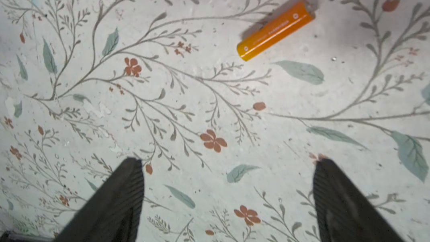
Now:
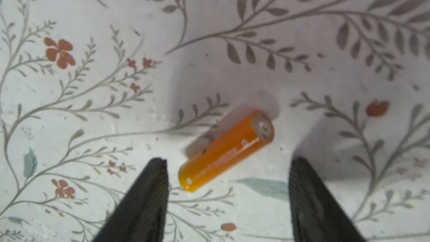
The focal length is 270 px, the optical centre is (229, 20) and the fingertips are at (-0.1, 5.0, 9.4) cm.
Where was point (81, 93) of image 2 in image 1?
out of view
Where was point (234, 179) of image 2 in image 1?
[274, 61]
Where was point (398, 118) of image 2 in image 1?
[403, 14]
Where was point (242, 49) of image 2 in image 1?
out of view
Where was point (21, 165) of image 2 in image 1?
[103, 43]
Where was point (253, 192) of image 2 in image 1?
[286, 74]
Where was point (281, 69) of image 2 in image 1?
out of view
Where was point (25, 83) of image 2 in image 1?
out of view
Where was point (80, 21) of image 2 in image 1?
out of view
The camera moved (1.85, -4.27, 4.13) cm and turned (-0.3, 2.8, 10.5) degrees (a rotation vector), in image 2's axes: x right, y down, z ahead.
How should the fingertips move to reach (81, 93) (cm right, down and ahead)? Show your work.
Same point in image 1: out of view, so can't triangulate
Estimated depth: about 11.0 cm
Right of the camera: about -6.0 cm
Down from the camera: about 2.8 cm
Offset = (right, down, depth) - fingertips = (-6.0, 2.8, 11.0) - (-0.1, 5.0, 9.4) = (-5.9, -2.2, 1.6) cm
Between the fingers? no
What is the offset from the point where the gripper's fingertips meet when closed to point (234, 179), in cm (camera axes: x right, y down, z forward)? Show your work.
Same point in image 1: (274, 61)
Lens distortion: small
With the camera's turn undone = (274, 61) rotated by (0.3, -2.8, -10.5) degrees = (267, 52)
Shift in y = 52 - 179 = -127 px
Pixels from centre = 52 - 20 = 32 px
Depth = (focal length * move down - pixels from centre * move ahead) / shift = (270 * (-4.27) - 32 * 4.13) / (-127) = (-1152.9 - 132.16) / (-127) = -1285.06 / (-127) = 10.1 cm
Right of the camera: about 0.2 cm
Down from the camera: about 5.6 cm
Offset = (right, down, depth) - fingertips = (0.2, 5.6, 10.1) - (-0.1, 5.0, 9.4) = (0.3, 0.6, 0.7) cm
Between the fingers? yes
